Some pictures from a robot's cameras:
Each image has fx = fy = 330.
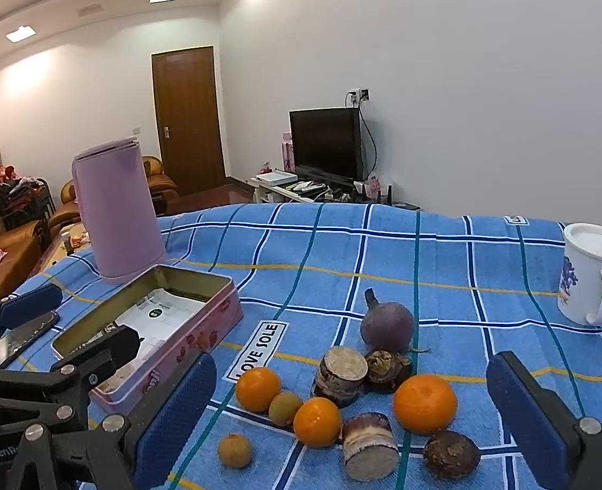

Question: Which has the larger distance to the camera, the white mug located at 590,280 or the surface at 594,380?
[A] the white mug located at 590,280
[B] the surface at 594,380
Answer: [A] the white mug located at 590,280

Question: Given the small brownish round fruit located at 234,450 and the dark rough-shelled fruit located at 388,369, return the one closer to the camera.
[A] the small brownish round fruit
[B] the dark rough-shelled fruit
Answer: [A] the small brownish round fruit

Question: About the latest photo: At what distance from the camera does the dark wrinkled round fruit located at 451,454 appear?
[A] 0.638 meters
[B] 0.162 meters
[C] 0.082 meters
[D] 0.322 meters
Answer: [B] 0.162 meters

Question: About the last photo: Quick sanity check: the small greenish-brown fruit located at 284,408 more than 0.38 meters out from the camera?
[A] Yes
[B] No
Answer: [B] No

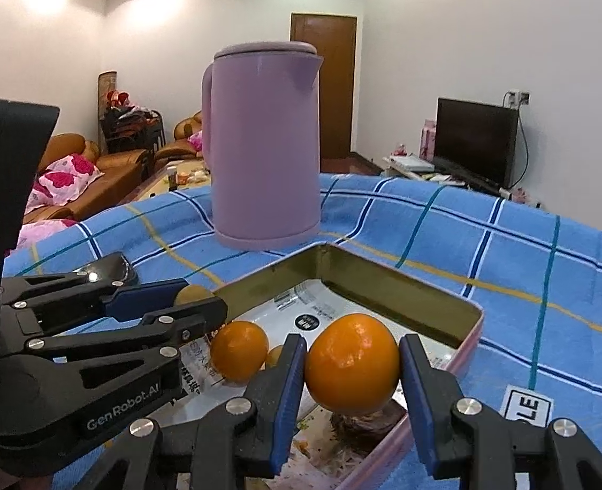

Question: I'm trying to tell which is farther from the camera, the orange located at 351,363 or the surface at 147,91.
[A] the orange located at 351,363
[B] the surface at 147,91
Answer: [B] the surface at 147,91

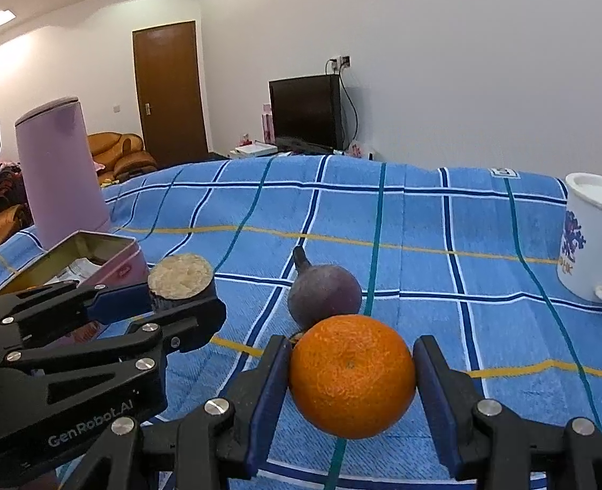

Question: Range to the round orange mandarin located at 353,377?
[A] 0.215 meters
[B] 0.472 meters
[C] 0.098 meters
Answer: [C] 0.098 meters

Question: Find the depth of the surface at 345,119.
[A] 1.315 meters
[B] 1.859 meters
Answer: [B] 1.859 meters

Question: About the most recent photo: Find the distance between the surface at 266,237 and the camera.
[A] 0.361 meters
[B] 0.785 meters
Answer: [A] 0.361 meters

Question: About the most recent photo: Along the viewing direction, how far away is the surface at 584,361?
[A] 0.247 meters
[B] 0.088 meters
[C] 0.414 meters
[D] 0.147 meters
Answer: [D] 0.147 meters

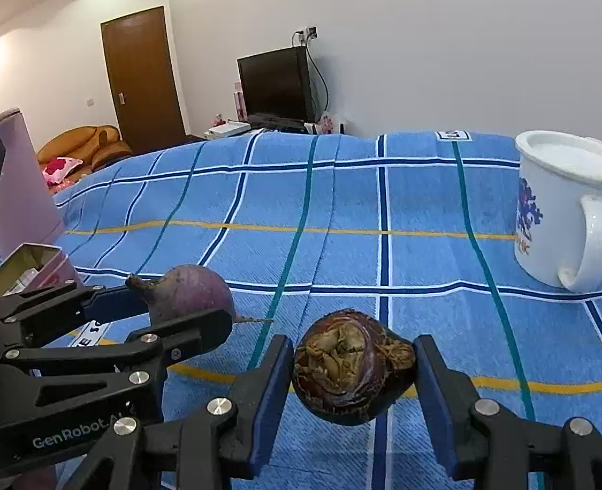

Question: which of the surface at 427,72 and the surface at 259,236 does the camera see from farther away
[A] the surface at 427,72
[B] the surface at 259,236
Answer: [A] the surface at 427,72

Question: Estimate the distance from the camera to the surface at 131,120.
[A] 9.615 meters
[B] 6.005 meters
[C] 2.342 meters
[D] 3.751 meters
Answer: [D] 3.751 meters

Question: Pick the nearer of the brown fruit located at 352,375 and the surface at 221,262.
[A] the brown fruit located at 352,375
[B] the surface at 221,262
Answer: [A] the brown fruit located at 352,375

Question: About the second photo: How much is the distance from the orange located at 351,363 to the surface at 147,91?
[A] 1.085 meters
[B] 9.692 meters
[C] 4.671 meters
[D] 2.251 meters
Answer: [C] 4.671 meters

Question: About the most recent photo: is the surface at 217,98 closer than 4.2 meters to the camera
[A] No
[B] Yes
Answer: [B] Yes

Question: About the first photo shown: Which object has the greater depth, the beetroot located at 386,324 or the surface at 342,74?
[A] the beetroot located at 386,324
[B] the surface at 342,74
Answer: [B] the surface at 342,74

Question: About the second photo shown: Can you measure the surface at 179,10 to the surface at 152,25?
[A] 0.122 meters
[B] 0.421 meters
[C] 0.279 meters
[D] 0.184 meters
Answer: [B] 0.421 meters

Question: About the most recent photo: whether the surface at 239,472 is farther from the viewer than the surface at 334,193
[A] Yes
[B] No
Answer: [B] No

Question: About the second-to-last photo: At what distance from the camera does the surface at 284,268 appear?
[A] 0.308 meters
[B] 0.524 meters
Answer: [A] 0.308 meters

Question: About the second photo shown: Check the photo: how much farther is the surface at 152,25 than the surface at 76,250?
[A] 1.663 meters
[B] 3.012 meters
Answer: [B] 3.012 meters

